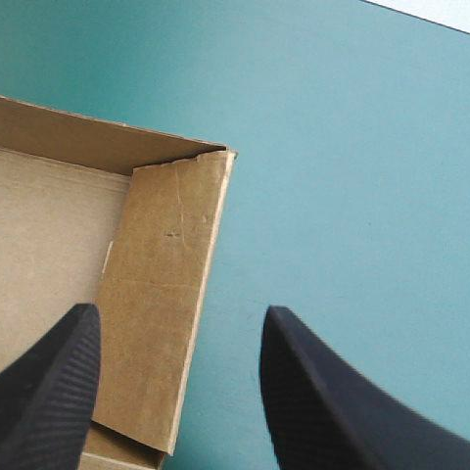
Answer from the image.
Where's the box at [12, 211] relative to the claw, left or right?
Left.
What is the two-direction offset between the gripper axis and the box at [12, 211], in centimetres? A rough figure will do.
14 cm left, 7 cm down.
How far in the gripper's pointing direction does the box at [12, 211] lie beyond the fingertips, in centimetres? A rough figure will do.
About 27 cm.
